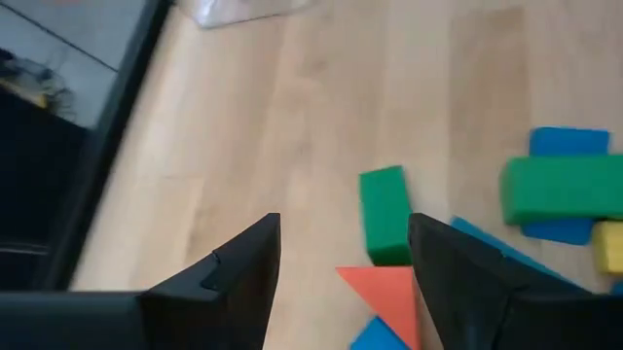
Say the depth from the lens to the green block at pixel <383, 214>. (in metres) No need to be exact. 0.19 m
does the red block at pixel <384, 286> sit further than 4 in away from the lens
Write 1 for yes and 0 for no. 1
